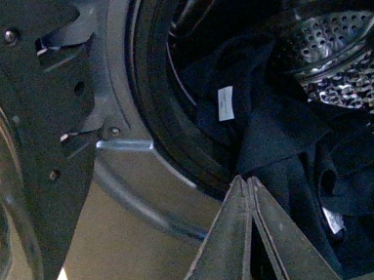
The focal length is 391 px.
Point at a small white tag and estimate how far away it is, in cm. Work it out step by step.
Pixel: (226, 103)
Endpoints: (225, 87), (226, 120)
Size in the image = √((226 - 225)² + (120 - 87)²) = 33 px
Actual size ≈ 4.1 cm
Depth = focal length · actual size / size in the image = 391 · 4.1 / 33 = 48.6 cm
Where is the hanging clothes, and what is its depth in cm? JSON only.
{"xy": [350, 189], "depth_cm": 42.8}
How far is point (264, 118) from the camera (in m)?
0.448
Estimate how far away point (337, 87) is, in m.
0.789
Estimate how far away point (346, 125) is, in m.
0.467
